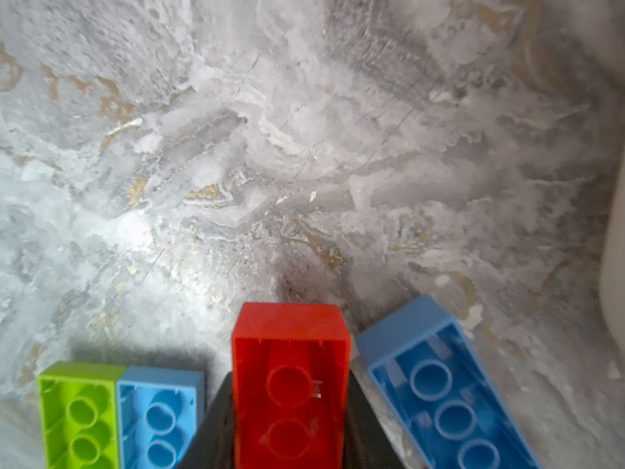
At what distance from the camera does the spot at pixel [230, 262] appear? [meters] Answer: 0.108 m
Judge whether the blue brick located at [450, 397] lies more than 0.06 m away from the camera. (Y/N) Answer: Y
what depth is the spot at pixel [382, 97] at
[meters] Answer: 0.101 m
What distance is there between the blue brick located at [450, 397] and the spot at pixel [382, 97]? [meters] Answer: 0.099 m
What's the camera's distance to the spot at pixel [82, 102]? [meters] Answer: 0.095 m
How long would a straight line from the spot at pixel [594, 307] to the spot at pixel [526, 66] be? [meters] Answer: 0.088 m
